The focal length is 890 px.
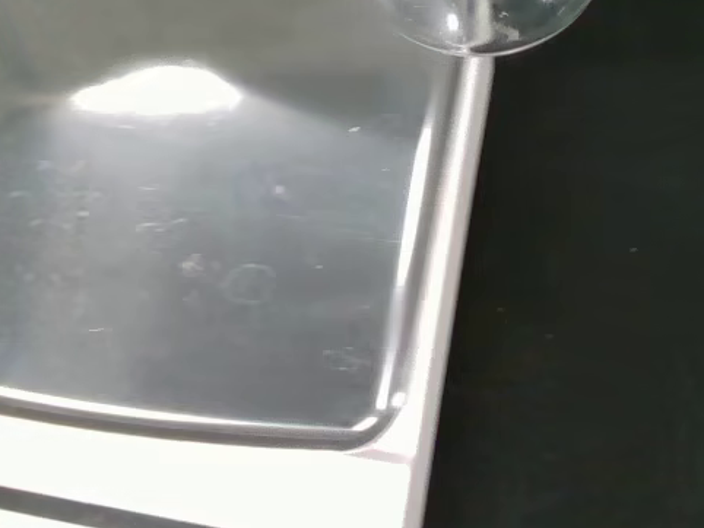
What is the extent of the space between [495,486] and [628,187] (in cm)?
11.2

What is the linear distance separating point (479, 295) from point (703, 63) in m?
0.122

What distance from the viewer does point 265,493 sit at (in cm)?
22.8

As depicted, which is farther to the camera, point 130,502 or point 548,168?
point 548,168

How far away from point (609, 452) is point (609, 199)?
87 millimetres

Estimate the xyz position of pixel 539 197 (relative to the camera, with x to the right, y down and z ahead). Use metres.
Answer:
(0.065, -0.023, 0.307)

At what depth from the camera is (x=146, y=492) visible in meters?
0.232

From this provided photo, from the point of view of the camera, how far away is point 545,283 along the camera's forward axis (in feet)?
0.966

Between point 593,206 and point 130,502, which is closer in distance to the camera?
point 130,502

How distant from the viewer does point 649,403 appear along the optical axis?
0.276m

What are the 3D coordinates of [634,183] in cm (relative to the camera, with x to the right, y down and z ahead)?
(9.8, -2.8, 30.6)

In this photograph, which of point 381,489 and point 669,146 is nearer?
point 381,489

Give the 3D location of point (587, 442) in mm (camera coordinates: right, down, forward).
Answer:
(72, 55, 273)

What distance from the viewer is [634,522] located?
0.263m

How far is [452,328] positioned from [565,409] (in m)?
0.043

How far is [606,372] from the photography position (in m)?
0.281

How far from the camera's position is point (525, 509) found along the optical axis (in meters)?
0.268

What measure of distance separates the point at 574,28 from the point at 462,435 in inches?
6.33

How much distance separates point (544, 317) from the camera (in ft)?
0.951

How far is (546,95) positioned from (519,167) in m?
0.032

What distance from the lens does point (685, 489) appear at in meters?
0.266
